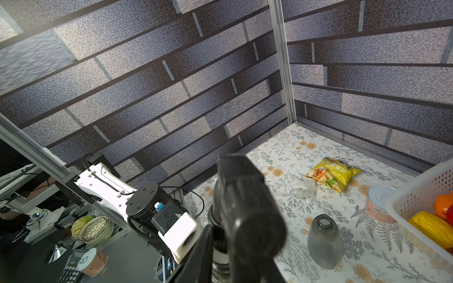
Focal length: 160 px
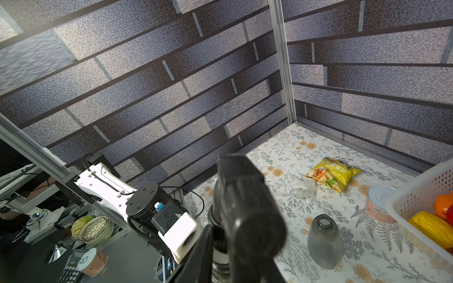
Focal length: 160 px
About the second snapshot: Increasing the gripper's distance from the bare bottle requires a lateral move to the left.
